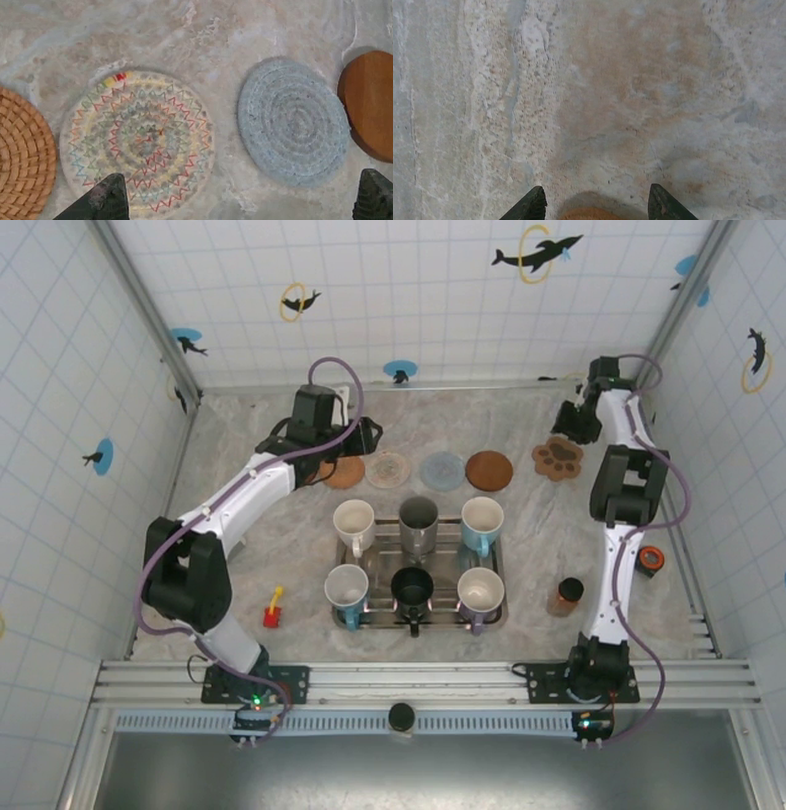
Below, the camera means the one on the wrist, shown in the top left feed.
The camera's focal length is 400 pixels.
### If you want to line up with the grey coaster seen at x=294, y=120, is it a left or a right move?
right

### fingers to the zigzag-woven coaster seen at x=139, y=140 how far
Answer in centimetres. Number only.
19.3

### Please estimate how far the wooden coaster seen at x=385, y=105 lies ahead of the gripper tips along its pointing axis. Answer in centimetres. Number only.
24.2

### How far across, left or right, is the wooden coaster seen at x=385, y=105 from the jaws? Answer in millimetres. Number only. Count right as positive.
138

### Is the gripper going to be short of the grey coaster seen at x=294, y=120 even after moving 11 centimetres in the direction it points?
yes

